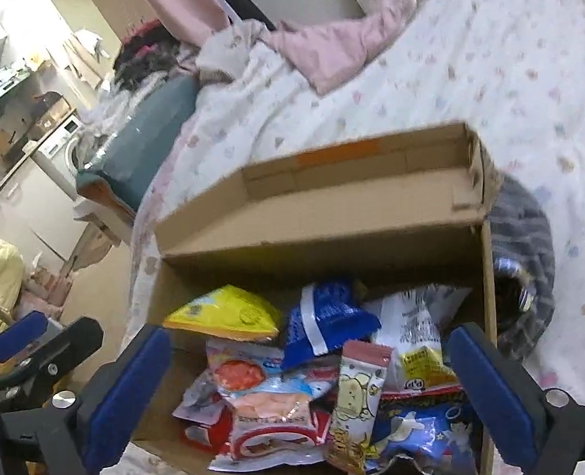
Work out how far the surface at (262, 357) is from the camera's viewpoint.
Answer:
roughly 261 millimetres
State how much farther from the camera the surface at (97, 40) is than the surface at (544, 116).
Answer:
roughly 2056 millimetres
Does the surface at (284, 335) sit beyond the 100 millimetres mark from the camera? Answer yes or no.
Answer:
yes
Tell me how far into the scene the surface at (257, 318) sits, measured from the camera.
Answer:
roughly 253 millimetres
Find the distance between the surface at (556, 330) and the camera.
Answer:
roughly 218 millimetres
